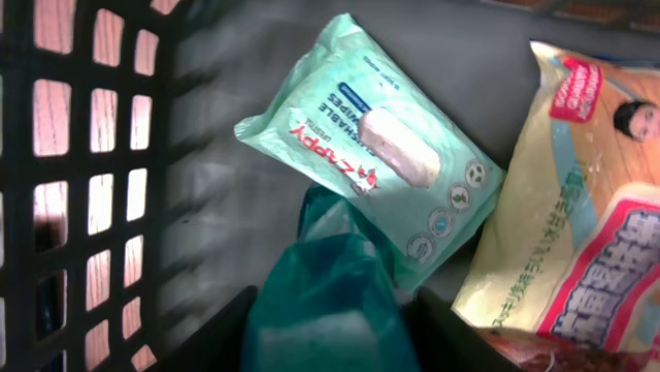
pixel (x=618, y=286) distance from viewpoint: 7 inches
pixel (x=526, y=279) z distance from camera: 7 inches
distance camera to pixel (x=3, y=282): 4 inches
pixel (x=236, y=63) depth (from camera): 7 inches
pixel (x=589, y=269) depth from viewpoint: 6 inches
distance from camera to pixel (x=460, y=293): 7 inches
true distance pixel (x=589, y=269) to pixel (x=3, y=282): 9 inches
